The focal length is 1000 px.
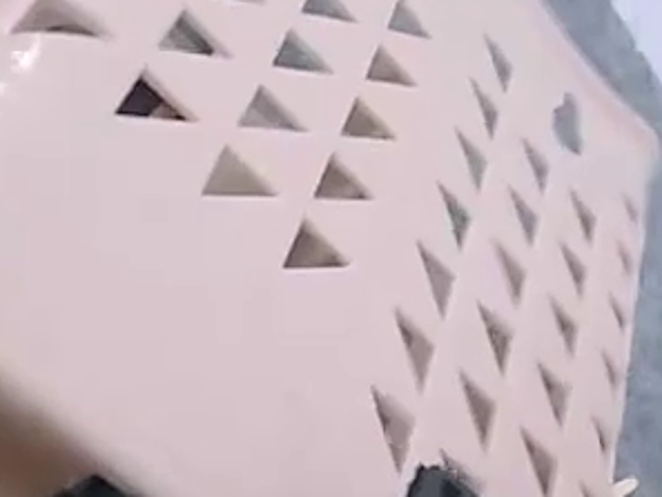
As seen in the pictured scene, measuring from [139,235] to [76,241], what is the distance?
0.011 metres

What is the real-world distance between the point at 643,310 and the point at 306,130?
0.224 metres

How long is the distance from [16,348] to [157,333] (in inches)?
0.82

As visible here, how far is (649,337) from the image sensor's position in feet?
1.175

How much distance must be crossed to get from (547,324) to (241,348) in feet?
0.331

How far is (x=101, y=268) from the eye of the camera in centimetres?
12.2

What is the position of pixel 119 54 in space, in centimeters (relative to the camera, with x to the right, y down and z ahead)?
(-3.0, -2.7, 14.2)

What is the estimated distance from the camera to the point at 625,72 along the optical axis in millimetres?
432

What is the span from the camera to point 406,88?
0.211 meters

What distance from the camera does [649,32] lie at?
1.491 feet

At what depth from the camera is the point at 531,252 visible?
0.225 meters

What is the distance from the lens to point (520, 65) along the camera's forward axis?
261mm

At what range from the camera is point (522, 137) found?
0.246m

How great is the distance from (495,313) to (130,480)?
0.103 meters

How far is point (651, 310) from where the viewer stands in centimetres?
36.7

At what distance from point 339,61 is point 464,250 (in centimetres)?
4.4

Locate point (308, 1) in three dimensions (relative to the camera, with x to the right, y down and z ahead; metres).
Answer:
(-0.005, -0.047, 0.197)

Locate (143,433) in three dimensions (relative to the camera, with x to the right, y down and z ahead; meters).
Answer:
(-0.022, 0.022, 0.116)
